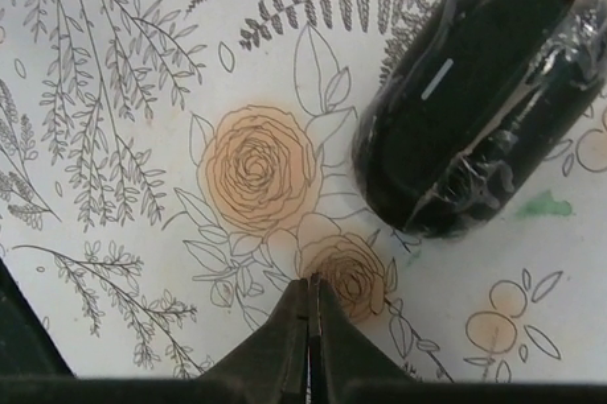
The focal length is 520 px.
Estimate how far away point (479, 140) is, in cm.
10.7
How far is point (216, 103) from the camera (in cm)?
16.0
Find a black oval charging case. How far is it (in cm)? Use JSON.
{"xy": [509, 60], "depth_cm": 10.3}
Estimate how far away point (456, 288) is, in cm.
13.8
